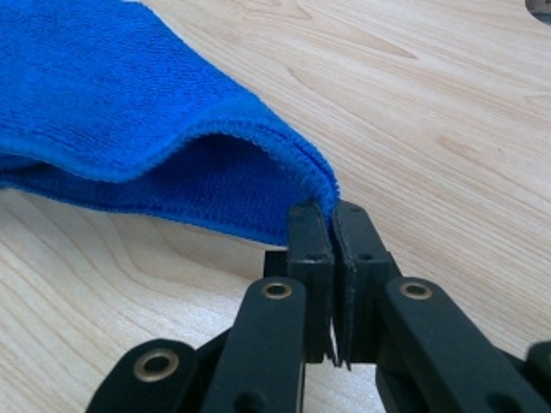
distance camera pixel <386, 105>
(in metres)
~0.196 m
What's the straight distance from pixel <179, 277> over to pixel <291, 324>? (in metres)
~0.096 m
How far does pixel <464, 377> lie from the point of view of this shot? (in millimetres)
~49 mm
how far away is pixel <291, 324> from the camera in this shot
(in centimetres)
~6.2 cm
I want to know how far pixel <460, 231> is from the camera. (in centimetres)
~15.6 cm
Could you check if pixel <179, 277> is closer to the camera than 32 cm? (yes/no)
yes
